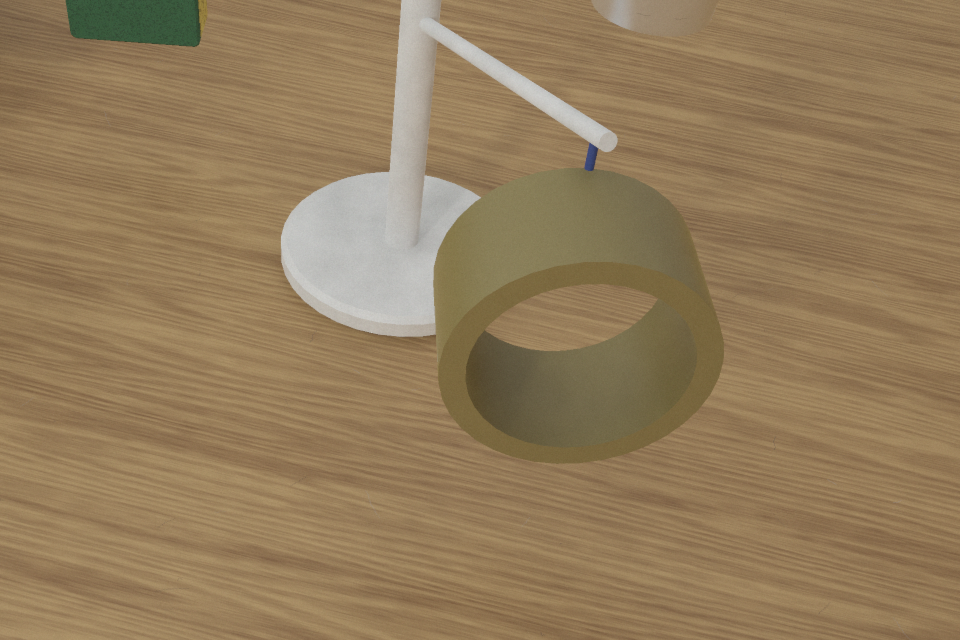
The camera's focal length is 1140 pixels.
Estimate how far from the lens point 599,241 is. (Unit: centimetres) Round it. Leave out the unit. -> 35
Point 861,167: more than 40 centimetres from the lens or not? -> yep
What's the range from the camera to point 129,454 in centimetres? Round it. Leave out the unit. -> 49
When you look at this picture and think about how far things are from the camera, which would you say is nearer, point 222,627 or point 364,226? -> point 222,627
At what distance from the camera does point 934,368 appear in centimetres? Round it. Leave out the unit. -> 59
